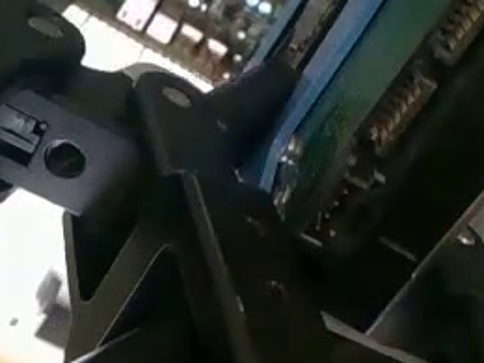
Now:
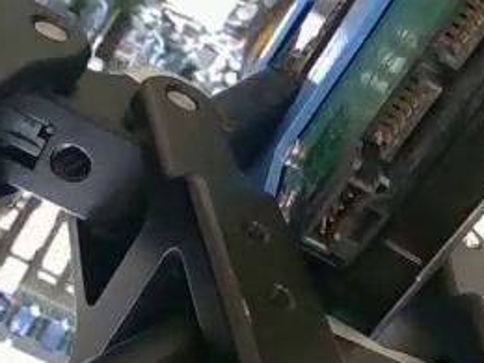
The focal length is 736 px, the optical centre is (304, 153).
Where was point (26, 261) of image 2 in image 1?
hidden
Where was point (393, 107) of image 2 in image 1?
moved
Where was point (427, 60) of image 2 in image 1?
moved
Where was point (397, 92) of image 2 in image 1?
moved
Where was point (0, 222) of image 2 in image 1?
hidden
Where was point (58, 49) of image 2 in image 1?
on the gripper
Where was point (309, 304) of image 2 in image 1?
on the gripper
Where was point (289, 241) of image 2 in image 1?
on the gripper
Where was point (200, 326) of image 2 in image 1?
on the gripper
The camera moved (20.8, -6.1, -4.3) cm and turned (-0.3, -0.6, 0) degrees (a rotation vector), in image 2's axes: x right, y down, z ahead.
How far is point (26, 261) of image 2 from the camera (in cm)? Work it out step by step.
In image 1: hidden, so can't triangulate
Estimated depth ~ 47.3 cm
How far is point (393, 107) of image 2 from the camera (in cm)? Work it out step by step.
In image 1: it moved, so can't triangulate
Estimated depth ~ 10.3 cm
